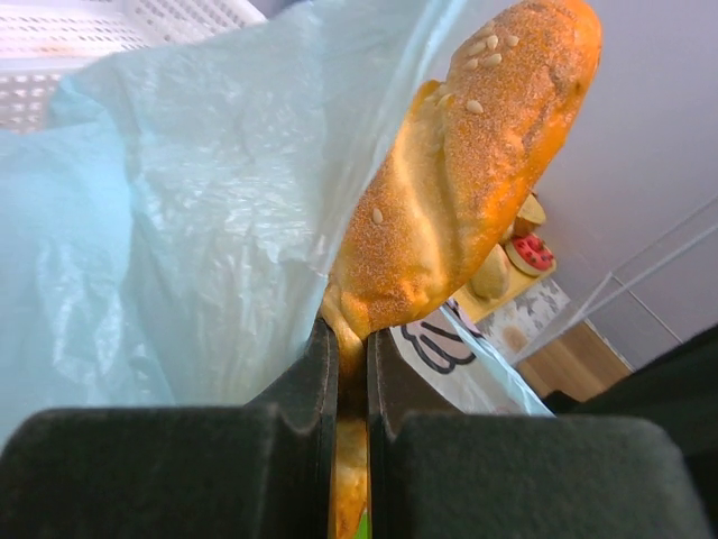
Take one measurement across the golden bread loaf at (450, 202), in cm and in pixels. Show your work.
Physical size ≈ 3.9 cm
Endpoints: (384, 160), (501, 236)
Size in pixels = √((501 − 384)² + (236 − 160)²) = 140 px
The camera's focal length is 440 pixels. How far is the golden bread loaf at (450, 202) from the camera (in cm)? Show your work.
Depth = focal length × physical size / size in pixels = 440 × 3.9 / 140 = 12.3 cm
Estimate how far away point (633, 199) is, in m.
0.57
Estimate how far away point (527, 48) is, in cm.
11.3
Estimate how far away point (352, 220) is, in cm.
12.8
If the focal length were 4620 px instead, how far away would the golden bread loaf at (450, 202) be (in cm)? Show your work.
Depth = focal length × physical size / size in pixels = 4620 × 3.9 / 140 = 128.7 cm
